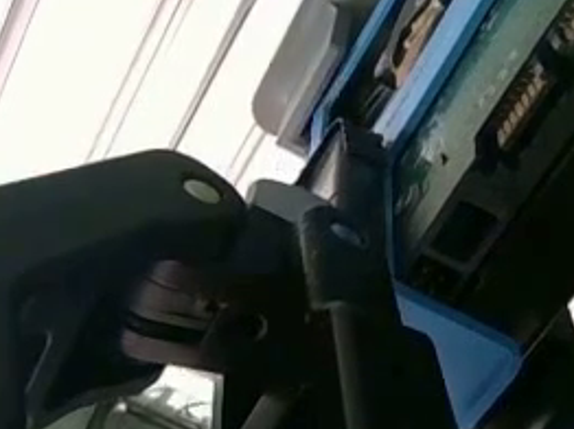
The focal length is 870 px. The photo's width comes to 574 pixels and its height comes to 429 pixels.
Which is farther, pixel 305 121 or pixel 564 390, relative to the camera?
pixel 305 121

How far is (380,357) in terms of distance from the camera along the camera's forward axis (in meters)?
0.09

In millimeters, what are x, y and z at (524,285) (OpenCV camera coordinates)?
(33, 10, 118)

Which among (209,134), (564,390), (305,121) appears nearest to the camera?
(564,390)

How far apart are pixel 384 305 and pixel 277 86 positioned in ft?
0.60

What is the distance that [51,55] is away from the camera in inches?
11.47

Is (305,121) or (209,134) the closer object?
(305,121)

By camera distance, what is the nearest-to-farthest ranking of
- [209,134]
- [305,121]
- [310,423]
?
[310,423], [305,121], [209,134]

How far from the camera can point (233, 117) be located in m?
0.29

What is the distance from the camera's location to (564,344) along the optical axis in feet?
0.41

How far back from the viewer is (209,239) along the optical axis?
0.10m

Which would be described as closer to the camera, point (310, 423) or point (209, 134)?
point (310, 423)

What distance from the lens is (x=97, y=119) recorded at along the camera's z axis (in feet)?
0.98

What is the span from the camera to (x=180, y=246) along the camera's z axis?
0.10 meters

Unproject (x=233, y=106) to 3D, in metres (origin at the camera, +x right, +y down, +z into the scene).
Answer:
(-0.017, -0.035, 0.293)

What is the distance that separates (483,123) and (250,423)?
5.1 cm

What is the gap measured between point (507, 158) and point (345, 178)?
3.3cm

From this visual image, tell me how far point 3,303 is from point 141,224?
2.2 cm

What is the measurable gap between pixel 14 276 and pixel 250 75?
20.9 centimetres

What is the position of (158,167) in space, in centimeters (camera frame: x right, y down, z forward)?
(-1.6, -0.6, 11.0)

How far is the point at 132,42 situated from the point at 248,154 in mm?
52

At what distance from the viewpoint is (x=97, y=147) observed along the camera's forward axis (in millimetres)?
309

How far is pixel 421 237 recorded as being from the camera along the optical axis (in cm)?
12.2
